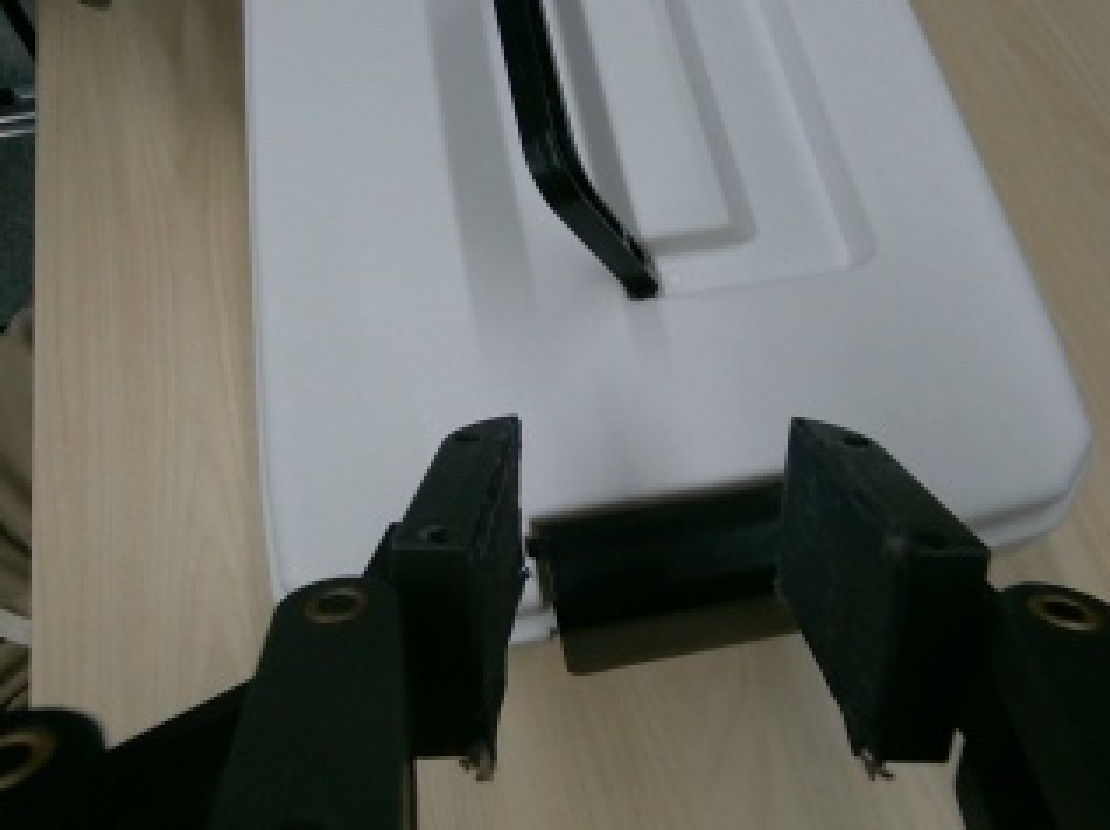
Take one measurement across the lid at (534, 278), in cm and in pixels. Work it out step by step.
Actual size ≈ 17.6 cm
Edges: (253, 298), (1018, 246)
Size in pixels = √((1018 - 253)² + (298 - 246)²) = 767 px
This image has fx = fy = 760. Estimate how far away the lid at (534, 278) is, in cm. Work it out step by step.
Depth = focal length × actual size / size in pixels = 760 × 17.6 / 767 = 17.4 cm
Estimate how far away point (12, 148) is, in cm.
117.2
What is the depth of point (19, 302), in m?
1.084
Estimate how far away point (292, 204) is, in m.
0.185
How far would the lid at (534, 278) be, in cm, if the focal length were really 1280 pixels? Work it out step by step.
Depth = focal length × actual size / size in pixels = 1280 × 17.6 / 767 = 29.4 cm
